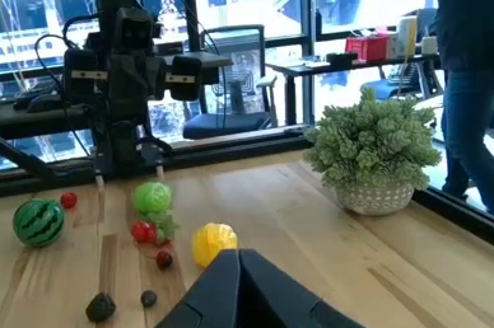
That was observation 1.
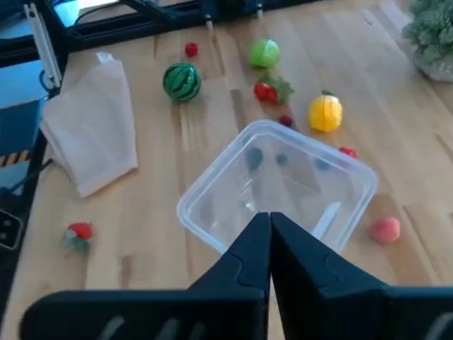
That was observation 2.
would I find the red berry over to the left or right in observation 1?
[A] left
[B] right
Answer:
A
